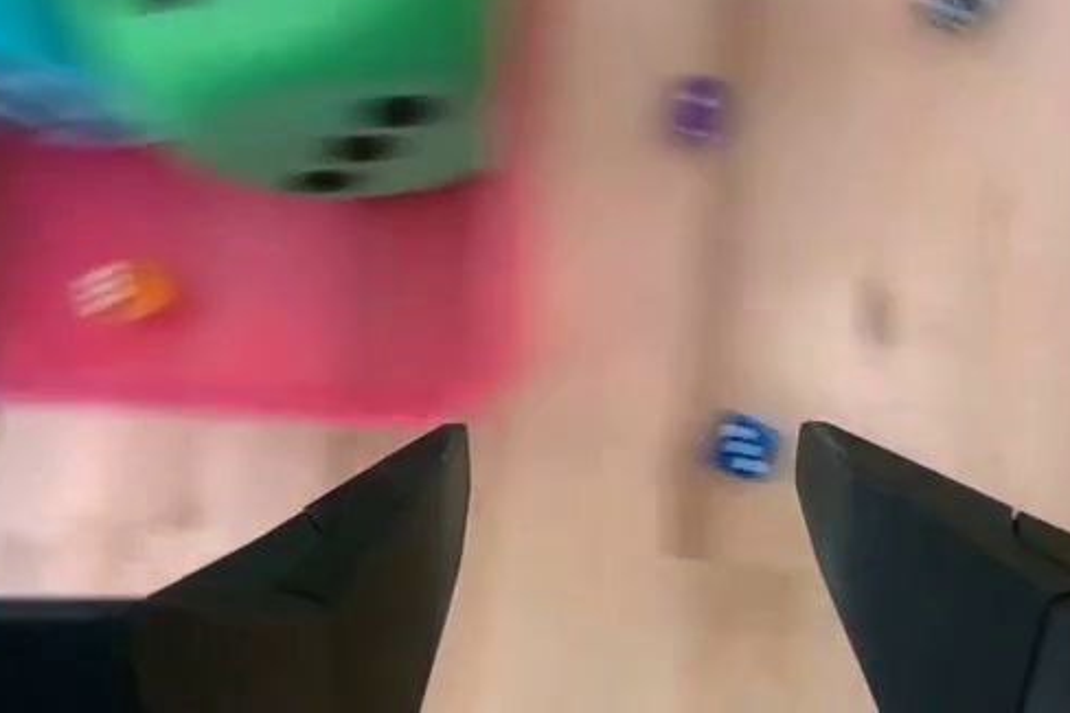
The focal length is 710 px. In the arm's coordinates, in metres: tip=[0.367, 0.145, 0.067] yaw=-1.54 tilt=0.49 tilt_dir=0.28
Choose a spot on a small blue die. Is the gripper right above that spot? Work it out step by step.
Small blue die: at (742, 450)
Going straight down, the gripper lands at: (654, 435)
Error right in the image ≈ 0.022 m
Error up in the image ≈ -0.004 m
Image right, in the arm's axes = (cos(yaw), sin(yaw)) = (cos(-1.54), sin(-1.54)) = (0.031, -1.000)
Image up, in the arm's axes = (-sin(yaw), cos(yaw)) = (1.000, 0.031)
Move = error right * image right + error up * image up = 0.022 * (0.031, -1.000) + (-0.004) * (1.000, 0.031) = (-0.003, -0.022) m
Target = tip + move = (0.367, 0.145) + (-0.003, -0.022) = (0.364, 0.123) m
Distance to move = sqrt((-0.003)^2 + (-0.022)^2) = 0.022 m
Lined up (within 0.02 m)? 0.022 >= 0.02, so no
